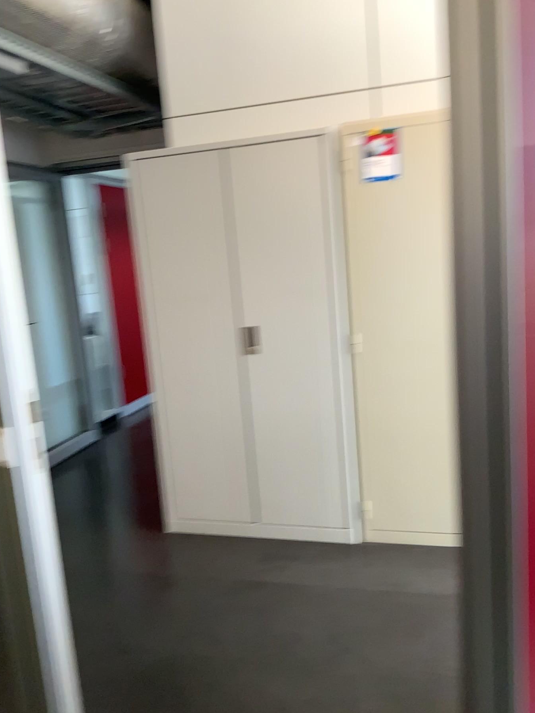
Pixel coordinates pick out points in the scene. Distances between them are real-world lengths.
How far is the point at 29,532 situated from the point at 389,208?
196 cm

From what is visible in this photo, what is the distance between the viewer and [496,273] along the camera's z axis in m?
1.05

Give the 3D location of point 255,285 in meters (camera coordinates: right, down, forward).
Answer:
(-0.05, -0.33, 2.92)

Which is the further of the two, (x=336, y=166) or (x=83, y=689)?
(x=336, y=166)

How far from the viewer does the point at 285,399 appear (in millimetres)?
2976

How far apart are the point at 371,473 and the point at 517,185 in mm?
2054

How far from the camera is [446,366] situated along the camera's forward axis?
2.77 meters

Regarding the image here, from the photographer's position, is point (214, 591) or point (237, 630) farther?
point (214, 591)

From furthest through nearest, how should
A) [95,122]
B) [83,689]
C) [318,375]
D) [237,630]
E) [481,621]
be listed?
[95,122], [318,375], [237,630], [83,689], [481,621]

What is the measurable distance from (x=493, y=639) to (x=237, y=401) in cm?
200

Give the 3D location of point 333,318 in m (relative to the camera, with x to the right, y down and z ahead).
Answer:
(0.29, -0.17, 2.83)

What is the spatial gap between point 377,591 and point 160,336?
153 centimetres

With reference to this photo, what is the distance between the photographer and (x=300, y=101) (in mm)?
3220

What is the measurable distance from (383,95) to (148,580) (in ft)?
8.32

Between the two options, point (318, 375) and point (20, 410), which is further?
point (318, 375)

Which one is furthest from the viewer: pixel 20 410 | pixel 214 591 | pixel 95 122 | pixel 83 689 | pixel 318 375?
pixel 95 122

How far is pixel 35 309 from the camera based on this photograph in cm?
476

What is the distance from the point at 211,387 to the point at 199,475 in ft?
1.54

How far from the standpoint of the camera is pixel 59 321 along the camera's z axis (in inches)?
195

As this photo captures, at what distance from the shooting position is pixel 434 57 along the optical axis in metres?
2.97

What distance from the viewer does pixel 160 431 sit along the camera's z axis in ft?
10.4

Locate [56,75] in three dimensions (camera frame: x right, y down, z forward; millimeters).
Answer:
(-1042, -1393, 3147)

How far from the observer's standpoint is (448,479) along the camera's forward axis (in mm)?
2852
